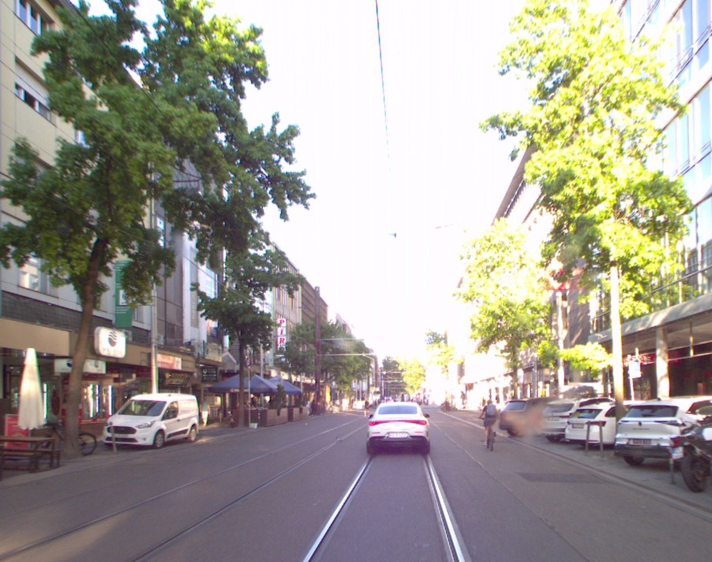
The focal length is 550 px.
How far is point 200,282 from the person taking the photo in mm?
37412

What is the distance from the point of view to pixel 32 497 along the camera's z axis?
357 inches

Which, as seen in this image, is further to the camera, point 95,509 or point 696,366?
point 696,366

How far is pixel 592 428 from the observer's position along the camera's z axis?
15552 millimetres

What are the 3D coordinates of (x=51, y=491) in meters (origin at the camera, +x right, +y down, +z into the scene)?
(-5.45, 3.76, 9.70)

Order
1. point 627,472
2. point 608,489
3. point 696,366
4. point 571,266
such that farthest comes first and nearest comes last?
point 696,366 → point 571,266 → point 627,472 → point 608,489

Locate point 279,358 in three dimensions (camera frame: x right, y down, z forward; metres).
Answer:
(-6.55, 6.81, 47.83)

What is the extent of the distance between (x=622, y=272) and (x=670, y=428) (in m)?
5.58

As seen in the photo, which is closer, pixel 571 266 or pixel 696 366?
pixel 571 266

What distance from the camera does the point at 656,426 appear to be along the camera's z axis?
1101 cm

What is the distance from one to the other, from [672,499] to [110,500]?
9061mm

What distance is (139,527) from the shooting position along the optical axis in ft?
21.7

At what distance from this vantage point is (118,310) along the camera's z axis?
26.2 m

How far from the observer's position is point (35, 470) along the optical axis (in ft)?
40.8

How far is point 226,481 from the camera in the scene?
1033 centimetres

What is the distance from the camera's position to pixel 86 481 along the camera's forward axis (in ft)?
35.8

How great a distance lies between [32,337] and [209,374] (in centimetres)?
1657

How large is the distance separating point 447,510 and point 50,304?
19735mm

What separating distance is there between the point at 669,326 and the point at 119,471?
19486mm

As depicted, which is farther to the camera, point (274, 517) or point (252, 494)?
point (252, 494)

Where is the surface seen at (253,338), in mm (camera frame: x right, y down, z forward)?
(-6042, 3597, 33542)

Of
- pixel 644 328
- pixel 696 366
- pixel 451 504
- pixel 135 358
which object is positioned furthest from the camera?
pixel 696 366

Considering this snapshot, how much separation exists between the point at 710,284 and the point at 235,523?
16628 millimetres
